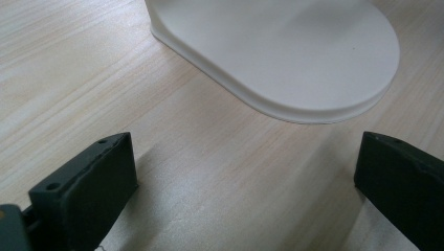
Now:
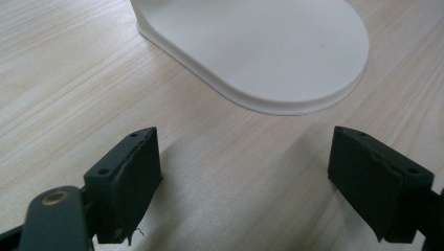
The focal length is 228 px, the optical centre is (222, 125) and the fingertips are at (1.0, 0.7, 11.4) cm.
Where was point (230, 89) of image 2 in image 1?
[251, 94]
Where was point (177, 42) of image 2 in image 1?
[192, 43]
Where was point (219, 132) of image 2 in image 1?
[239, 143]
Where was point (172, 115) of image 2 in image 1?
[186, 124]
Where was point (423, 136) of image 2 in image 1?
out of view
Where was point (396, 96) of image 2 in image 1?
[424, 100]
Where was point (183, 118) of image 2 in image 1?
[199, 128]
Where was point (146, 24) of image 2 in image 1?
[159, 24]
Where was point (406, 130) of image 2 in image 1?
[438, 136]
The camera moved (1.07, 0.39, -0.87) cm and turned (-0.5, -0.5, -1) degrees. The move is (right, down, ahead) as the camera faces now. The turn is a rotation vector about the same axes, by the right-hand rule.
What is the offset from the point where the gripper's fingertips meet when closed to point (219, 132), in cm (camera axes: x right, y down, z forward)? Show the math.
In image 1: (239, 143)
Lens distortion: small
With the camera's turn undone = (239, 143) rotated by (0.5, 0.5, 1) degrees = (241, 141)
Disparity in x = 241 - 219 = 22 px
Pixels from centre = 241 - 222 = 19 px
Depth = (focal length · move right - pixels from centre · move ahead) / disparity = (228 · 1.07 - 19 · (-0.87)) / 22 = (243.96 - (-16.53)) / 22 = 260.49 / 22 = 11.8 cm
Right of the camera = (x - centre x) · depth / focal length = (219 - 222) · 11.8 / 228 = -0.2 cm
Down from the camera = (y - centre y) · depth / focal length = (132 - 125) · 11.8 / 228 = 0.4 cm
From the fingertips = (right, down, depth) - fingertips = (-0.2, 0.4, 11.8) - (1.0, 0.7, 11.4) = (-1.2, -0.3, 0.4) cm
Would the fingertips close on that exact spot? maybe
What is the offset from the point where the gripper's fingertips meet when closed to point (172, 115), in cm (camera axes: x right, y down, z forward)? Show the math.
In image 1: (186, 124)
Lens distortion: small
With the camera's turn undone = (186, 124) rotated by (0.5, 0.5, 1) degrees = (188, 121)
Disparity in x = 188 - 172 = 16 px
Pixels from centre = 188 - 222 = -34 px
Depth = (focal length · move right - pixels from centre · move ahead) / disparity = (228 · 1.07 - (-34) · (-0.87)) / 16 = (243.96 - 29.58) / 16 = 214.38 / 16 = 13.4 cm
Right of the camera = (x - centre x) · depth / focal length = (172 - 222) · 13.4 / 228 = -2.9 cm
Down from the camera = (y - centre y) · depth / focal length = (115 - 125) · 13.4 / 228 = -0.6 cm
From the fingertips = (right, down, depth) - fingertips = (-2.9, -0.6, 13.4) - (1.0, 0.7, 11.4) = (-3.9, -1.3, 2.0) cm
Would the fingertips close on that exact spot? no
